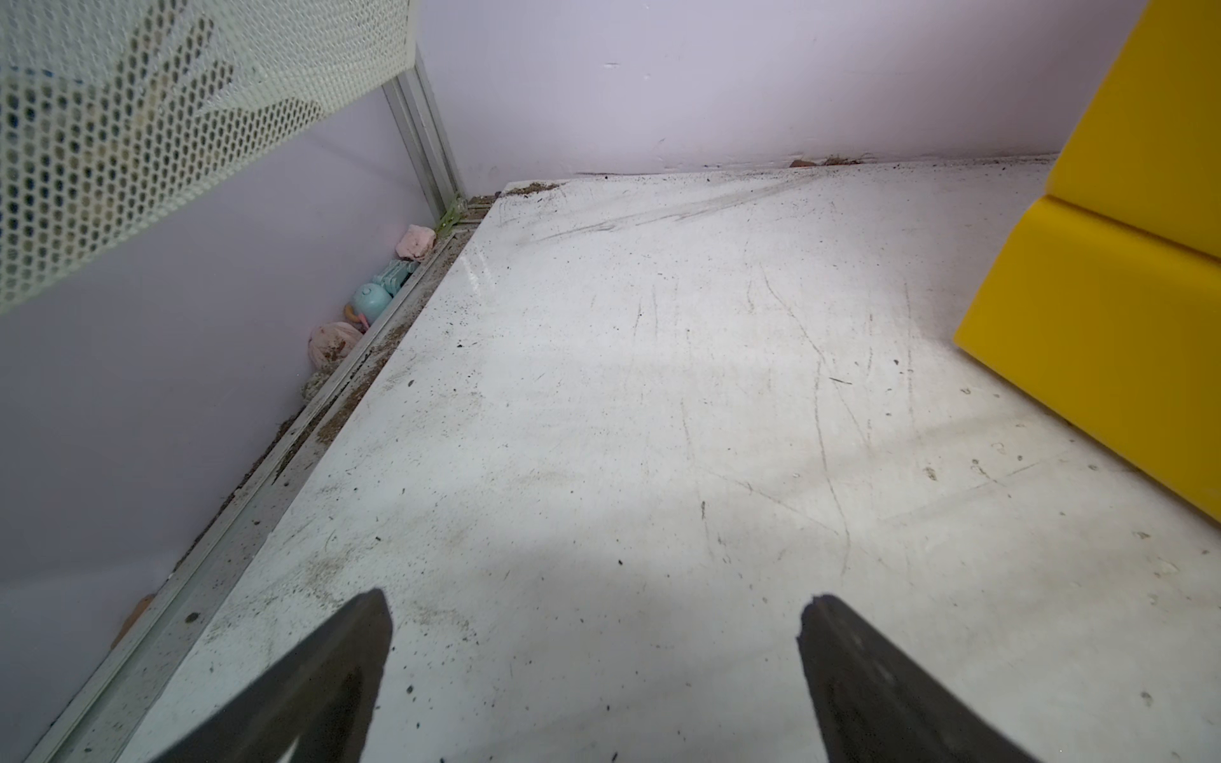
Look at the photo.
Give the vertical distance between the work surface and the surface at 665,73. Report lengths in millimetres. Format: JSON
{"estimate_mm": 72}
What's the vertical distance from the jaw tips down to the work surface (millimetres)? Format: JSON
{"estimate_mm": 73}
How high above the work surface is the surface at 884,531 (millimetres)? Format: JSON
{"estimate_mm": 0}
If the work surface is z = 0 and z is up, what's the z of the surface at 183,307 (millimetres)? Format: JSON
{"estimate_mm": 56}
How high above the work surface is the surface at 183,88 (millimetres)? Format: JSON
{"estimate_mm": 156}
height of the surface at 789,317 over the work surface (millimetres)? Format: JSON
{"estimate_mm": 0}
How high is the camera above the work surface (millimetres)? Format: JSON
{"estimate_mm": 176}
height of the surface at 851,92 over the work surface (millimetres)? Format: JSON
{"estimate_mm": 47}
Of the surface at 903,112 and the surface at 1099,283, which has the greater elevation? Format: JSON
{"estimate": "surface at 1099,283"}
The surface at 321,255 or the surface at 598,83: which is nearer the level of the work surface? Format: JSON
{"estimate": "surface at 321,255"}
